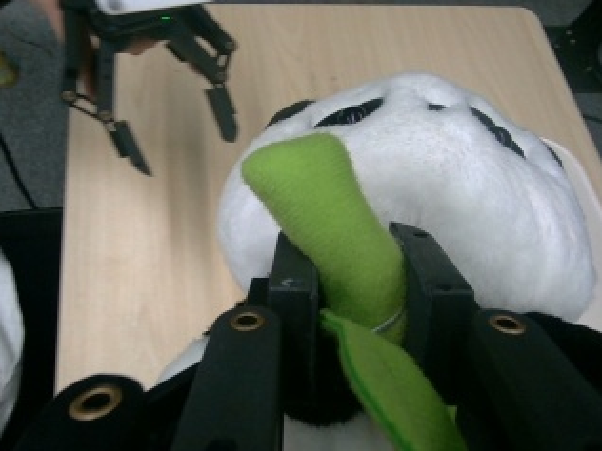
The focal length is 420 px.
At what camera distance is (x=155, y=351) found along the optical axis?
359 millimetres

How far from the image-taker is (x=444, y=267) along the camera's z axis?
7.9cm

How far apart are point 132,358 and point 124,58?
324 mm

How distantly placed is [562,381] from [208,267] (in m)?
0.358

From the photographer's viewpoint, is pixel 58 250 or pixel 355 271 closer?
pixel 355 271

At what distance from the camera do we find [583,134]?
51.2cm

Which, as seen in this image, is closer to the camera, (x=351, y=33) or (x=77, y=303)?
(x=77, y=303)

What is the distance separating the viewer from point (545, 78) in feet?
1.764

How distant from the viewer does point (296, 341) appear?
7.4 cm

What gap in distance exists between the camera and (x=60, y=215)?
0.581 m

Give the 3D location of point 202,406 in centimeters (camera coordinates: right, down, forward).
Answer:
(-1.2, 2.3, 5.2)

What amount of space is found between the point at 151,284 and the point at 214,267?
58 mm

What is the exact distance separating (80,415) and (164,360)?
1.075 ft

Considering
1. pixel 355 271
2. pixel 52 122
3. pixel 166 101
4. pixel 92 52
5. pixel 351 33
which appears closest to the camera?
pixel 355 271

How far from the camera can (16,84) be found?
1.180 meters

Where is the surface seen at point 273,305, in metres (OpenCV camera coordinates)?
(-0.005, 0.014, 0.074)

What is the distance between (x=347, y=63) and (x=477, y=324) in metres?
0.483

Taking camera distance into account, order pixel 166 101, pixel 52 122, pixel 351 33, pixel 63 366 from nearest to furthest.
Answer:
pixel 63 366 < pixel 166 101 < pixel 351 33 < pixel 52 122

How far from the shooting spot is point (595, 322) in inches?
16.26

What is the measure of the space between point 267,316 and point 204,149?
0.389 m

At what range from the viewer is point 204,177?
0.424 metres

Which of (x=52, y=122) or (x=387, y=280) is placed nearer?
(x=387, y=280)

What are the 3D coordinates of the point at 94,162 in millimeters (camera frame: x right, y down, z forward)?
(-205, -62, 414)
